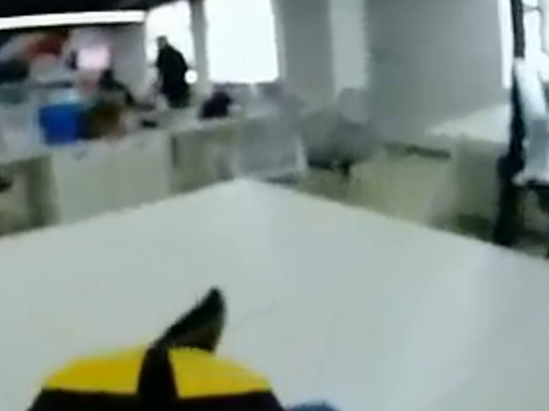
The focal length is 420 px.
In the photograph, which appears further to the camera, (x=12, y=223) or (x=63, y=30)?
(x=63, y=30)

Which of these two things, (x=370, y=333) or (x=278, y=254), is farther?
(x=278, y=254)

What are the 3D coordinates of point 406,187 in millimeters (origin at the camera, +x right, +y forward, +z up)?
(1210, 3682, 138)

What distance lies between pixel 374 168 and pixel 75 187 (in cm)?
313.4

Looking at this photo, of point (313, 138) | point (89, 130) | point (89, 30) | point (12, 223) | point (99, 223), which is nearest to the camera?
point (99, 223)

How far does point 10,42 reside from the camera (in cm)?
463.6

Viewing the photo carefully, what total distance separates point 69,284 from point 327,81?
4.067 m

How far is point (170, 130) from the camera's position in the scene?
2.580 metres

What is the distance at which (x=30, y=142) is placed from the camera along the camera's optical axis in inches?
82.09

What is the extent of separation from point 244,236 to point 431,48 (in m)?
4.489

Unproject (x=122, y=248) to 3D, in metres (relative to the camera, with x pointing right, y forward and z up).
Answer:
(-0.320, 0.851, -0.096)

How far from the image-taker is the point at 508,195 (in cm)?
98.8

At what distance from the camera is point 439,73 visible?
4531 mm

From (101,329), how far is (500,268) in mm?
735

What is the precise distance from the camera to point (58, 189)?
210.0cm

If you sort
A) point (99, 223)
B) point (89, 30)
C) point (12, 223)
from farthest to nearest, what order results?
1. point (89, 30)
2. point (12, 223)
3. point (99, 223)

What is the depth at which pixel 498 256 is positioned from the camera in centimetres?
78.8

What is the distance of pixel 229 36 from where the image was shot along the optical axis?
5403mm

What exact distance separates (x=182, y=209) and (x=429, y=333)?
0.731 metres

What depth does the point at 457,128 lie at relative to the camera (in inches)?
94.67

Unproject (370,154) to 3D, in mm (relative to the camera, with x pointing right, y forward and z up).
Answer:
(850, 3562, 420)

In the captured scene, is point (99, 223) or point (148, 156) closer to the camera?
point (99, 223)

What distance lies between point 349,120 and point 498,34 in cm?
229.0
